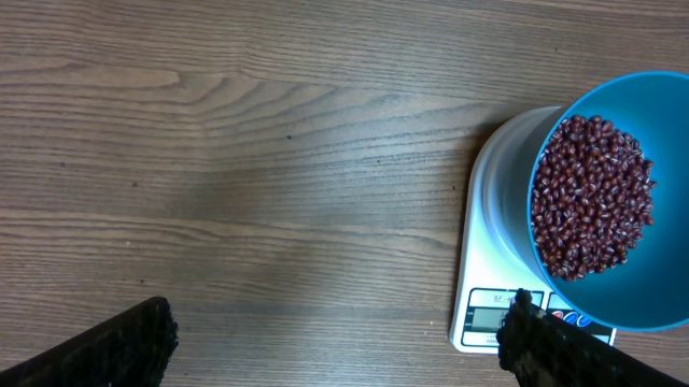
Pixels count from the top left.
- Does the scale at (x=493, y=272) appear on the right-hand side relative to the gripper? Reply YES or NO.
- YES
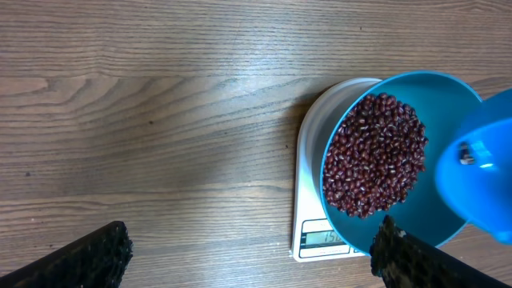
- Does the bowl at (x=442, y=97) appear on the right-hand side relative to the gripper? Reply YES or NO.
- YES
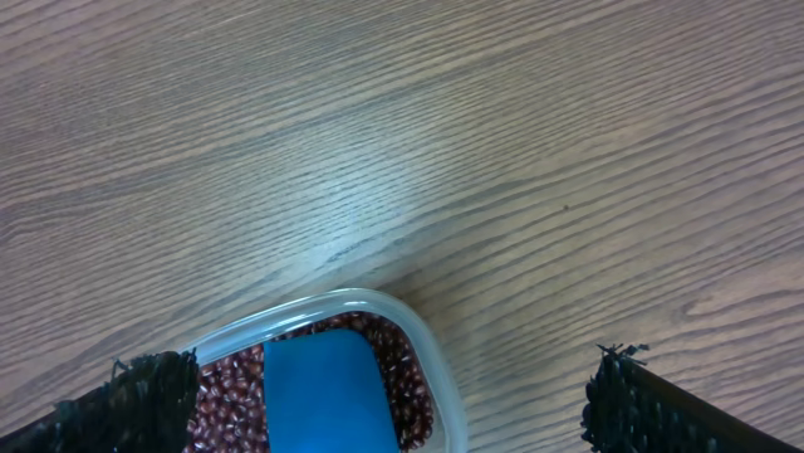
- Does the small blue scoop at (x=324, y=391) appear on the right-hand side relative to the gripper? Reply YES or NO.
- NO
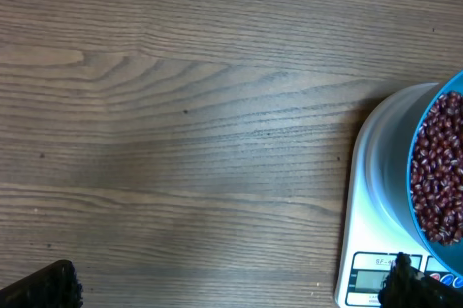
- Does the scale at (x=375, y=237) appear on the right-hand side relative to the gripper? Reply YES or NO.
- YES
